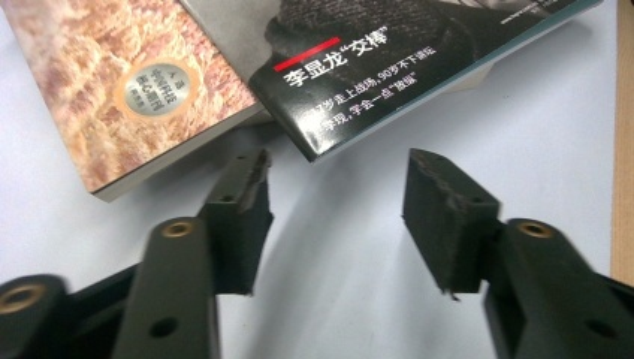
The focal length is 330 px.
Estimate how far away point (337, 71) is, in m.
0.110
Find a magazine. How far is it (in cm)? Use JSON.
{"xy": [417, 68], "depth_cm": 10.4}
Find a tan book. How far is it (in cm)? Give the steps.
Location: (127, 83)
Edges: (48, 105), (195, 22)
Span in pixels = sqrt((195 - 48)**2 + (105 - 22)**2) = 169 px
Physical span ~ 6.3 cm
Distance = focal length * physical span / span in pixels = 330 * 6.3 / 169 = 12.3 cm
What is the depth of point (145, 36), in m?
0.131
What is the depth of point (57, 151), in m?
0.141
